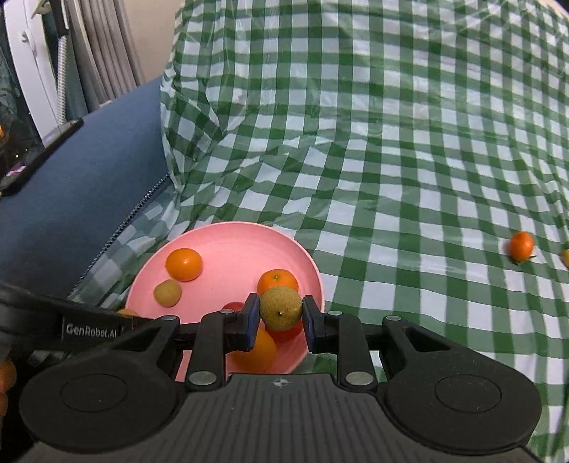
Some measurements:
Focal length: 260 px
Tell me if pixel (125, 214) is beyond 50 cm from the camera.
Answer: No
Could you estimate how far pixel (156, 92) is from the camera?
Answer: Roughly 37.0 cm
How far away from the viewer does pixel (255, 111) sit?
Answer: Roughly 48.1 cm
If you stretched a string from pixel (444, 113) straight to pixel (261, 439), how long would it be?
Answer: Roughly 56.6 cm
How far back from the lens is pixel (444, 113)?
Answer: Roughly 40.9 cm
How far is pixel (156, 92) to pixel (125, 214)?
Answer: Roughly 22.4 cm
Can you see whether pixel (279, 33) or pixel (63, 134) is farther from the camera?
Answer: Pixel (279, 33)
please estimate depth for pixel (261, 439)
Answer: Roughly 3.9 cm
